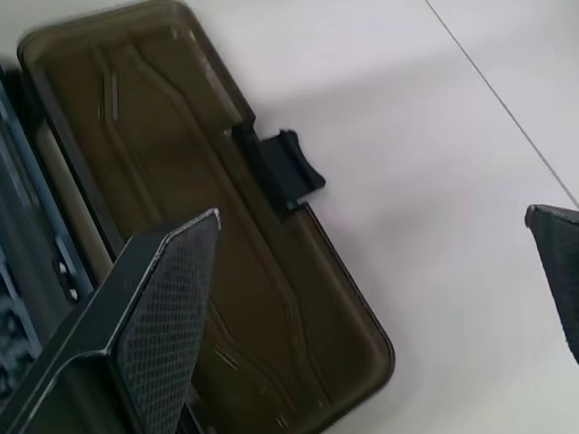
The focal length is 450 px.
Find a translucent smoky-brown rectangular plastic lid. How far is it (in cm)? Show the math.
Position in the image: (141, 100)
Endpoints: (71, 22), (317, 432)
Apparent span = sqrt((317 - 71)^2 + (432 - 22)^2) = 478 px
Actual span: about 21.6 cm
Distance = focal length * actual span / apparent span = 450 * 21.6 / 478 = 20.3 cm
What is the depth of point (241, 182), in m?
0.205
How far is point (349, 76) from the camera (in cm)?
25.4
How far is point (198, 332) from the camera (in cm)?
8.9
